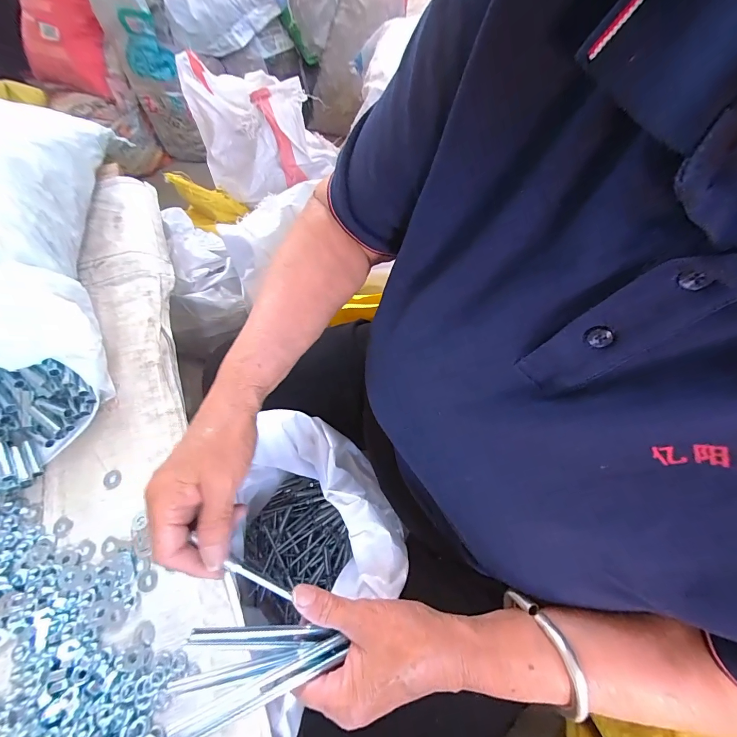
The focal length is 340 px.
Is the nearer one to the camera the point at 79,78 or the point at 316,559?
the point at 316,559

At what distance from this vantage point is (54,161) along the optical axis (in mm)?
485

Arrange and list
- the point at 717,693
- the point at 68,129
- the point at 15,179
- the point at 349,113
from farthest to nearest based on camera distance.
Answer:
the point at 349,113 > the point at 68,129 > the point at 15,179 > the point at 717,693

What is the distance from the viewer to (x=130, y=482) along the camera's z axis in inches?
14.33

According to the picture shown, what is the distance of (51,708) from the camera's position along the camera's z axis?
27.3cm

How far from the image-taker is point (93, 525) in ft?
1.147

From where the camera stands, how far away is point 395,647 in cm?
23.0

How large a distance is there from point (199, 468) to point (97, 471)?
22.0cm

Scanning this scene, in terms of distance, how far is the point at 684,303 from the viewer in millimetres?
143

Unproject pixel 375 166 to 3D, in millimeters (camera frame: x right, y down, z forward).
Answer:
(6, -158, 268)

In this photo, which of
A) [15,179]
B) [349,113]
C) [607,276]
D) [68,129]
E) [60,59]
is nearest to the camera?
[607,276]

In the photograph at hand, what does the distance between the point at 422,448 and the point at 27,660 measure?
1.249ft

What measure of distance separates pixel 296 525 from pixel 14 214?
61.1 centimetres

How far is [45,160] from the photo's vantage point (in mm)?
476

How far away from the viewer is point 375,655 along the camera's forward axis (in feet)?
0.742

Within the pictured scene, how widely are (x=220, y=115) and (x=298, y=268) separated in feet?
2.192

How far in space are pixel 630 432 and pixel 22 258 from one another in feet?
1.860

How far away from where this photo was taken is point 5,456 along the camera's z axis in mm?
358

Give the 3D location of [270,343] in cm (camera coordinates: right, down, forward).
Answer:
(-8.4, -2.1, 29.3)

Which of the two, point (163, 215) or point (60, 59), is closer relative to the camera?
point (163, 215)

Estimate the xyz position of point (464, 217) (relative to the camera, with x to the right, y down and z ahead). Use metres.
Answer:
(0.061, -0.096, 0.220)

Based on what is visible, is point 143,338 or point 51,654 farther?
point 143,338

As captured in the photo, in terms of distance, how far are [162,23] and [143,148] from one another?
1.313 feet
